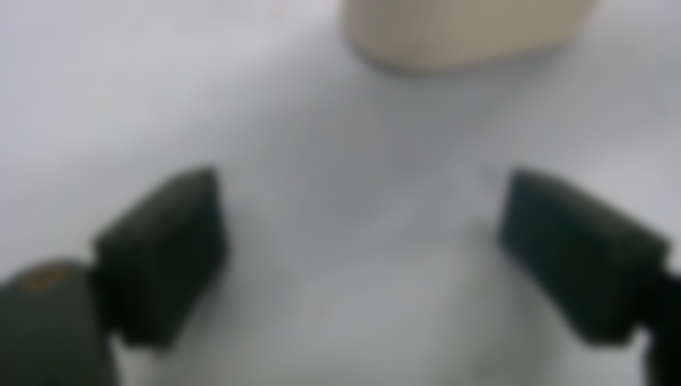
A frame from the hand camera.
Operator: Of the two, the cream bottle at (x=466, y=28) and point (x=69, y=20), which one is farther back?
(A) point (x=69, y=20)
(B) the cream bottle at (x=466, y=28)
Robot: A
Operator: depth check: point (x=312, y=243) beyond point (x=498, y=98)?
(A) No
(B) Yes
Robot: A
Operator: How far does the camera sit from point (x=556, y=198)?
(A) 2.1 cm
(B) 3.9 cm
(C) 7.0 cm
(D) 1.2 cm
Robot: C
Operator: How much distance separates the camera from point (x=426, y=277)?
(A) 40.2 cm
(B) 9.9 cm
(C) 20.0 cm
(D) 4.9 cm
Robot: B
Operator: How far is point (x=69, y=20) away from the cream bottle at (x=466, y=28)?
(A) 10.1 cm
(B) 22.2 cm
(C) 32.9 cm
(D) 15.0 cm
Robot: D
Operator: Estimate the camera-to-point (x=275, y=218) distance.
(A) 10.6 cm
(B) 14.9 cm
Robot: A
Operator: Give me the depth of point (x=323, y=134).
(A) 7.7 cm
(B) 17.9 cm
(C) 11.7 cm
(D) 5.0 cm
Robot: C
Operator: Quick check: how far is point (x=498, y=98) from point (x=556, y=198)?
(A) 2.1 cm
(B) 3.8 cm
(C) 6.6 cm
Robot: C
